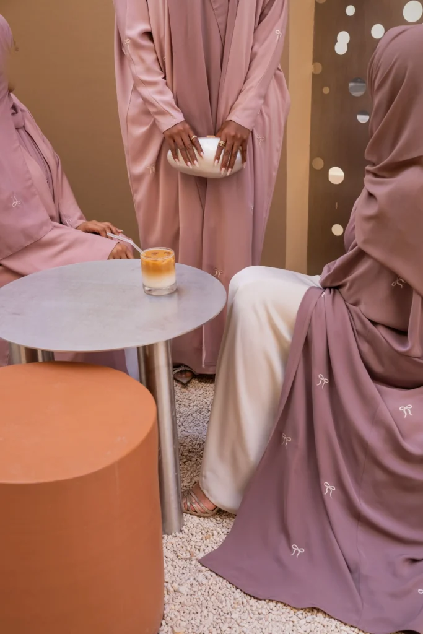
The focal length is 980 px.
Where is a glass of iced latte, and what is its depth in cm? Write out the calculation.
Position in the image: (158, 270)
Opposite edges: (156, 246), (160, 294)
Size in pixels = √((160 − 156)² + (294 − 246)²) = 48 px
Real size ≈ 10.1 cm
Distance = focal length × real size ÷ size in pixels = 980 × 10.1 ÷ 48 = 206.2 cm
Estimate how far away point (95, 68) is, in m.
3.06
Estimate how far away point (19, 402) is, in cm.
181.3
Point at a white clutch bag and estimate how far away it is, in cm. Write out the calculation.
Position in the image: (205, 161)
Opposite edges: (168, 161), (241, 160)
Size in pixels = √((241 − 168)² + (161 − 160)²) = 73 px
Real size ≈ 18.0 cm
Distance = focal length × real size ÷ size in pixels = 980 × 18.0 ÷ 73 = 241.6 cm
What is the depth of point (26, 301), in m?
2.07
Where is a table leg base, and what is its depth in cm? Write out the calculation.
Position in the image: (166, 430)
Opposite edges: (155, 345), (176, 531)
Size in pixels = √((176 − 155)² + (531 − 345)²) = 187 px
Real size ≈ 39.7 cm
Distance = focal length × real size ÷ size in pixels = 980 × 39.7 ÷ 187 = 208.1 cm
